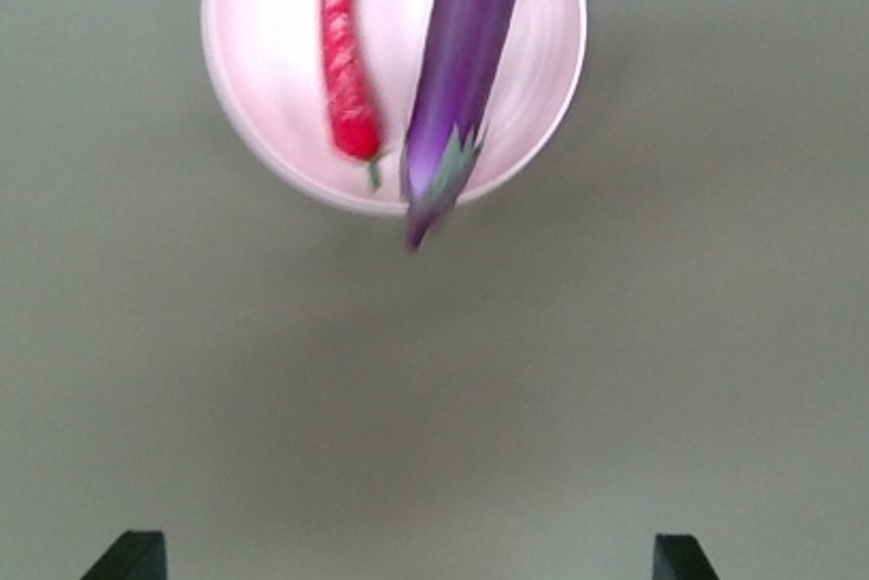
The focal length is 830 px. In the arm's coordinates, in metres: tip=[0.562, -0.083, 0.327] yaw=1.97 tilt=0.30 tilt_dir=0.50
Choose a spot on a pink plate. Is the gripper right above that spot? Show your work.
Pink plate: pixel (270, 20)
Where the gripper would land: (426, 161)
Offset right in the picture ≈ -0.081 m
Offset up in the picture ≈ 0.065 m
Picture right, in the arm's axes = (cos(yaw), sin(yaw)) = (cos(1.97), sin(1.97)) = (-0.389, 0.921)
Picture up, in the arm's axes = (-sin(yaw), cos(yaw)) = (-0.921, -0.389)
Move = offset right × picture right + offset up × picture up = -0.081 × (-0.389, 0.921) + 0.065 × (-0.921, -0.389) = (-0.028, -0.100) m
Target = tip + move = (0.562, -0.083) + (-0.028, -0.100) = (0.534, -0.183) m
Distance to move = √((-0.028)² + (-0.100)²) = 0.104 m
Lined up (within 0.02 m)? 0.104 ≥ 0.02, so no
